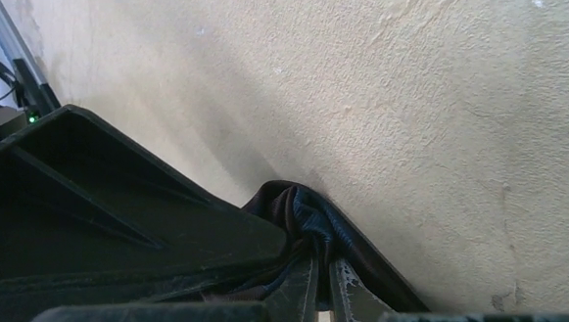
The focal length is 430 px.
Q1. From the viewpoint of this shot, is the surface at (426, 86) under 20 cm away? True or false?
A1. true

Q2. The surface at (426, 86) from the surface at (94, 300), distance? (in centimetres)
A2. 9.7

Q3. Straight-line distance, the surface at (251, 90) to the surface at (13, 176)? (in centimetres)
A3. 8.2

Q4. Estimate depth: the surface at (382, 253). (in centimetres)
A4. 13.6

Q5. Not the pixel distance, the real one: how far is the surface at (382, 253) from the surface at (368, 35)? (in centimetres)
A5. 6.8

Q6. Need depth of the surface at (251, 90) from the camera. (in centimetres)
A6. 16.9

